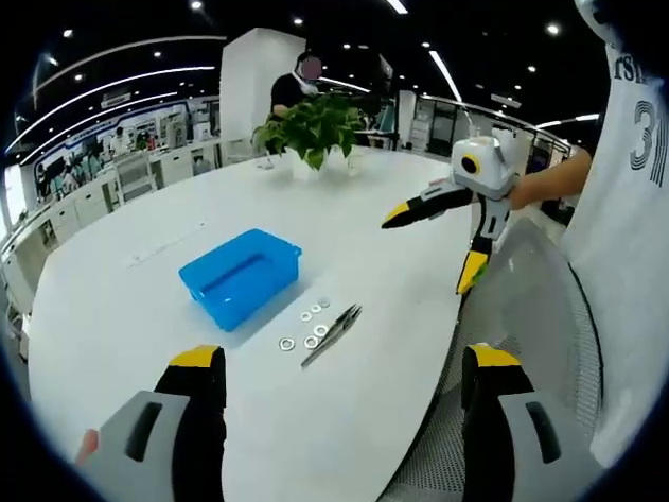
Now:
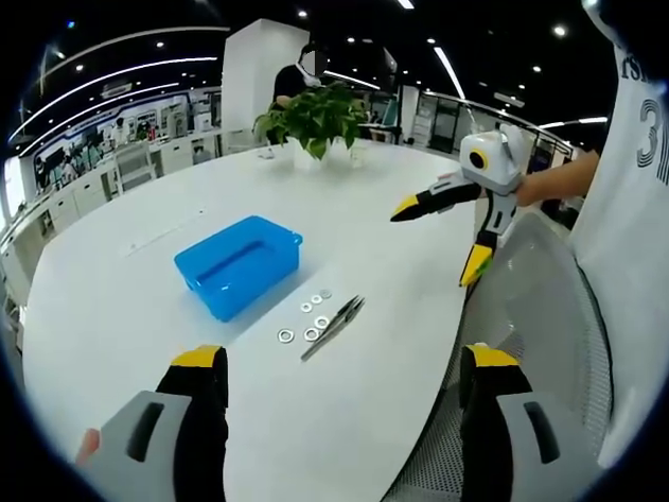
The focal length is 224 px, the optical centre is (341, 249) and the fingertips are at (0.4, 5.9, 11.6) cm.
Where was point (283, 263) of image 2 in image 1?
[283, 274]
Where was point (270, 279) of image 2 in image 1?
[271, 290]
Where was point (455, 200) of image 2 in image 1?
[447, 205]
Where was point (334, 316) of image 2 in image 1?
[332, 325]
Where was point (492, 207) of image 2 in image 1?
[485, 212]
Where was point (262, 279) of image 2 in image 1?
[263, 290]
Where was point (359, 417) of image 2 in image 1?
[357, 421]
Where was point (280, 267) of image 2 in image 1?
[280, 279]
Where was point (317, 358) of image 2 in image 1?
[317, 365]
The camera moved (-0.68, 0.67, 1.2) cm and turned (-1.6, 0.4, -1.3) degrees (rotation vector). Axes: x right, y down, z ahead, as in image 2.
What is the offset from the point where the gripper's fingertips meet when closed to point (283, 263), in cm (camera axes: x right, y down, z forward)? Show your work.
In image 1: (283, 274)
Lens distortion: small
Without the rotation = (283, 274) rotated by (1.6, -0.4, 1.3) degrees = (281, 266)
Shift in y = 266 - 263 = 3 px, too small to triangulate
Depth ~ 31.3 cm
Right of the camera = (x - centre x) * depth / focal length = (283 - 341) * 31.3 / 224 = -8.1 cm
Down from the camera = (y - centre y) * depth / focal length = (263 - 249) * 31.3 / 224 = 2.0 cm
From the fingertips = (right, down, depth) - fingertips = (-8.1, 2.0, 31.3) - (0.4, 5.9, 11.6) = (-8.5, -3.9, 19.7) cm
Between the fingers? no
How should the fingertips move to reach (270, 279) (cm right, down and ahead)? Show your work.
In image 1: (271, 290)
Lens distortion: small
Without the rotation = (271, 290) rotated by (1.6, -0.4, 1.3) degrees = (269, 282)
Shift in y = 282 - 279 = 3 px, too small to triangulate
Depth ~ 30.0 cm
Right of the camera ~ -9.8 cm
Down from the camera ~ 4.2 cm
From the fingertips = (right, down, depth) - fingertips = (-9.8, 4.2, 30.0) - (0.4, 5.9, 11.6) = (-10.2, -1.7, 18.4) cm
Between the fingers? no
